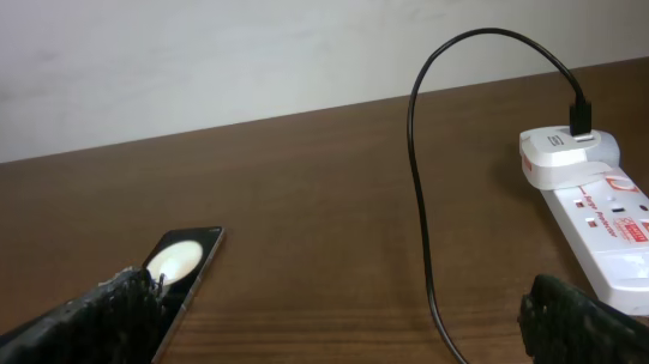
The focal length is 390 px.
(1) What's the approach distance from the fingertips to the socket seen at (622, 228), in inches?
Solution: 6.1 inches
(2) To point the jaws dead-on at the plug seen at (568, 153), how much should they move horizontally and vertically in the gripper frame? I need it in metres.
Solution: 0.178 metres to the right, 0.063 metres down
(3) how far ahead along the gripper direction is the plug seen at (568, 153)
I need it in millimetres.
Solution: 210 millimetres
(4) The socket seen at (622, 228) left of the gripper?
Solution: No
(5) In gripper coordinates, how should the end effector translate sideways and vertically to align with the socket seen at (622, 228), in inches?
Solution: 7.7 inches to the right, 3.7 inches down
